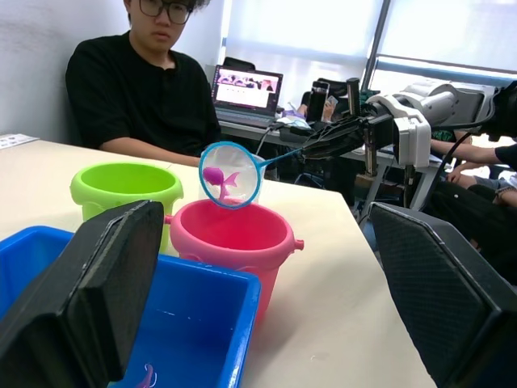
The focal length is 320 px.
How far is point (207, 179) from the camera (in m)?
0.34
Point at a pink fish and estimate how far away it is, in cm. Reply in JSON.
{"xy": [212, 174], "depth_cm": 33.3}
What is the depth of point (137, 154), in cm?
90.4
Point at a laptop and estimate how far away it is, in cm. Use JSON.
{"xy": [245, 94], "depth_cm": 147.2}
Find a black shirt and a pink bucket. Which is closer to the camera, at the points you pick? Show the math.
Black shirt: at (123, 96), depth ~ 92.6 cm
Pink bucket: at (248, 238), depth ~ 36.5 cm
Compare the depths: 36.5 < 92.6
Closer to the camera: pink bucket
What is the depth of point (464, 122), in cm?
39.5
